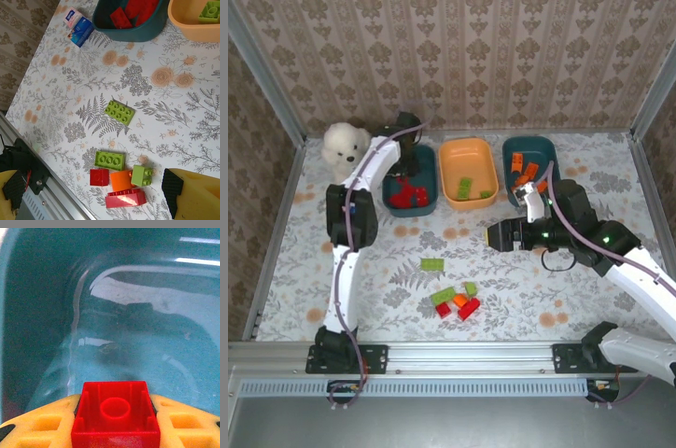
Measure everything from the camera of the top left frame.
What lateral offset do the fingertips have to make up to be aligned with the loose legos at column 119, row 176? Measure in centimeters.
5.1 to the right

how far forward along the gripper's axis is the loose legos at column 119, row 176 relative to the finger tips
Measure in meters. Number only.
0.169

